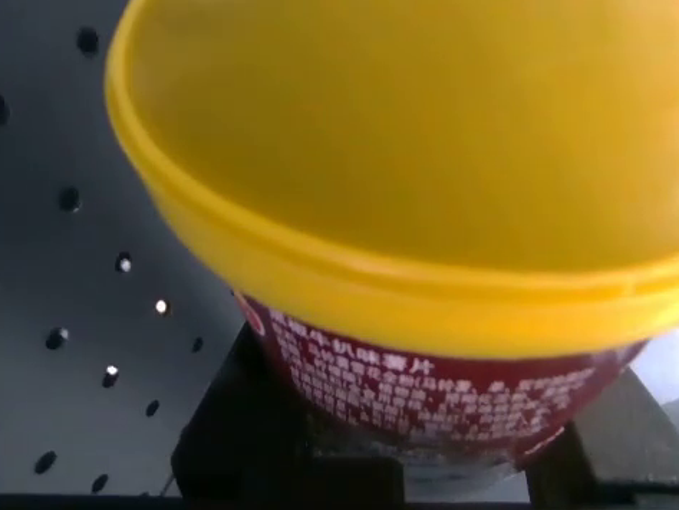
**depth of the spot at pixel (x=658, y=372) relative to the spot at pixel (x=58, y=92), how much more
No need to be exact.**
Just about 129 mm.

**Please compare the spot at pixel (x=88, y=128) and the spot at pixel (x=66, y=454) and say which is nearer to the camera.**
Looks like the spot at pixel (x=88, y=128).

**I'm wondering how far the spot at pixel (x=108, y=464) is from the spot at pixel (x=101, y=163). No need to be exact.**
The distance is about 89 mm.

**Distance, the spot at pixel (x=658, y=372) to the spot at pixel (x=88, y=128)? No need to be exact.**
~264 mm

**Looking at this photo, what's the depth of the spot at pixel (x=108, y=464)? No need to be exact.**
It's about 142 mm away.

